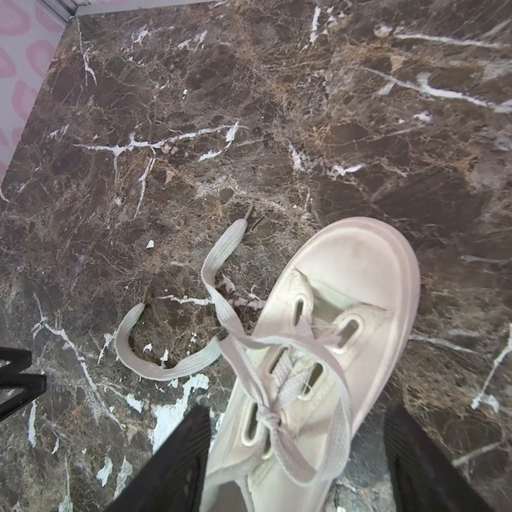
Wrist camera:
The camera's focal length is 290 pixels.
Suppose a half-photo thumbnail must exclude the sneaker seen at x=357, y=274. Which half, right or left, should it show? left
Does nudging the sneaker seen at x=357, y=274 on its right side, as the camera sees it, move it closer or farther, relative to the small knot seen at x=272, y=416? closer
